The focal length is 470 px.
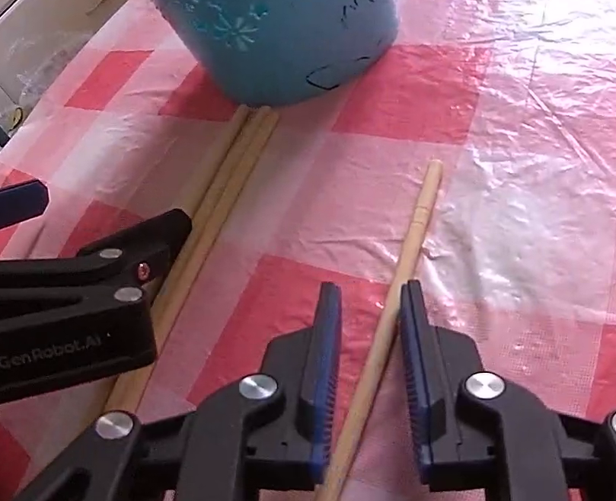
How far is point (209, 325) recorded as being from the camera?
15.4 cm

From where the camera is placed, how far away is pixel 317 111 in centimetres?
19.0

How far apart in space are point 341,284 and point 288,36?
97 millimetres

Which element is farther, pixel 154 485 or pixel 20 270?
pixel 20 270

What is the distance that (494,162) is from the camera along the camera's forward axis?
0.14 metres

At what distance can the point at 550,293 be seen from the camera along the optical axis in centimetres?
11.5

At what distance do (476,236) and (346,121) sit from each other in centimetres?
7.6

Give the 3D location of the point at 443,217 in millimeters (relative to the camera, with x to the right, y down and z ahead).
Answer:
(42, -10, 142)

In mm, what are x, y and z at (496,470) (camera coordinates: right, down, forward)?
(28, 35, 63)

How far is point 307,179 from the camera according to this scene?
173mm

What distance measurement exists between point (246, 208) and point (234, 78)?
61 mm

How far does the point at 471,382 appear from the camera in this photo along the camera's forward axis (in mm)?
80

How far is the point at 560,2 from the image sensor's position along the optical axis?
171mm

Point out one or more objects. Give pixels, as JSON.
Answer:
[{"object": "single chopstick", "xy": [403, 274]}]

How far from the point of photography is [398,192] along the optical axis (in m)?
0.15

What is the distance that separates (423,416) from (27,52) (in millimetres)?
1131

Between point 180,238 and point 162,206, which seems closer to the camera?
point 180,238
